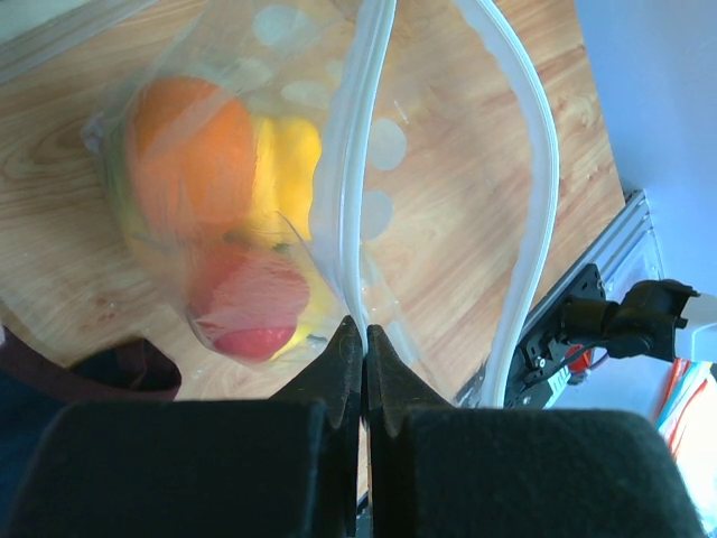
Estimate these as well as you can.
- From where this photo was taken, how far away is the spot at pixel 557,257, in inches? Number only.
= 23.5
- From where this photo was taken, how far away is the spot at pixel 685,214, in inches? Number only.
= 28.5
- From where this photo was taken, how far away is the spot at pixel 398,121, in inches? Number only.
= 16.9
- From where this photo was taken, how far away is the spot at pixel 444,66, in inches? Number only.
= 18.2
